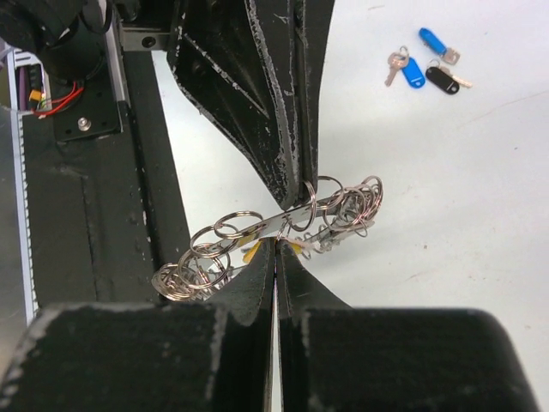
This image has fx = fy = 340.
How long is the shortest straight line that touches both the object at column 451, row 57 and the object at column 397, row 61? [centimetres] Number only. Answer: 4.6
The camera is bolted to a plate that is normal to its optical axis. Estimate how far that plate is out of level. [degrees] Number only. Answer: 17
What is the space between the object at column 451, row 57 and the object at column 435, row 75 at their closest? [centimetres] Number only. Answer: 1.9
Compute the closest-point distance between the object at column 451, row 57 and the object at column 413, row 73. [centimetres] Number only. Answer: 3.8
